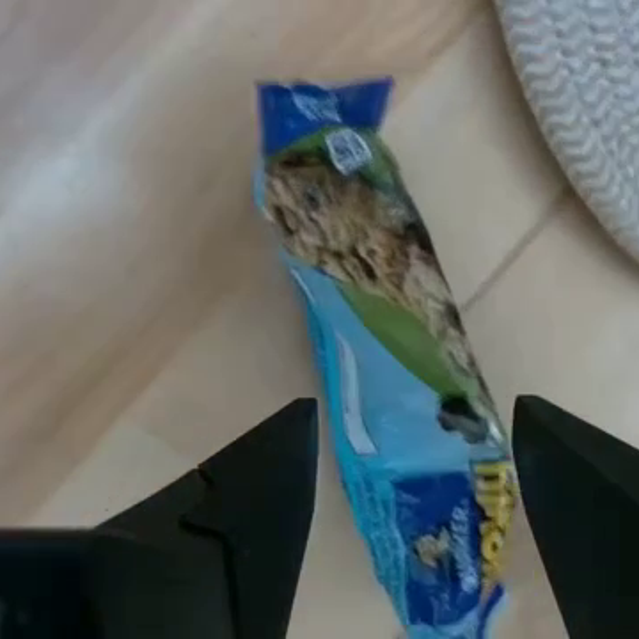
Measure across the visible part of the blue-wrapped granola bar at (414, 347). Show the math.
Real size ≈ 3.2 cm
Endpoints: (322, 376), (465, 332)
Size in pixels = √((465 − 322)² + (376 − 332)²) = 150 px
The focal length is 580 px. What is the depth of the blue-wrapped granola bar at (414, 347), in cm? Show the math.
Depth = focal length × real size ÷ size in pixels = 580 × 3.2 ÷ 150 = 12.4 cm
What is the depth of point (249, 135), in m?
0.126
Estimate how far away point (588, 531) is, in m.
0.077
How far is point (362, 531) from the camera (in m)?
0.126
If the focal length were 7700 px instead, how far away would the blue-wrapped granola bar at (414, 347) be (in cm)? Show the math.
Depth = focal length × real size ÷ size in pixels = 7700 × 3.2 ÷ 150 = 164.3 cm
